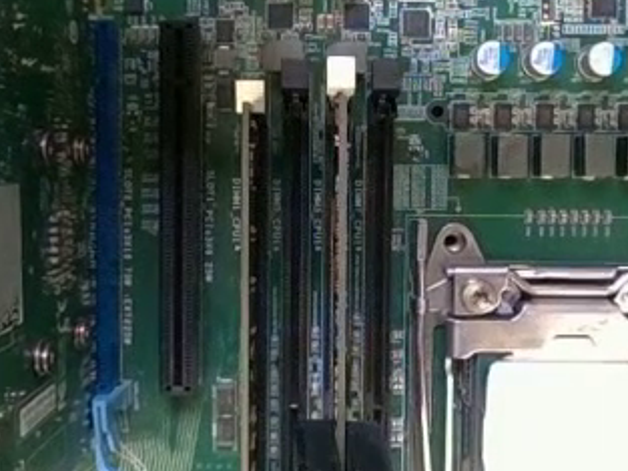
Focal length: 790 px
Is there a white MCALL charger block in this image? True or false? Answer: False.
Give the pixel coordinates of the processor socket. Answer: (x=566, y=385)
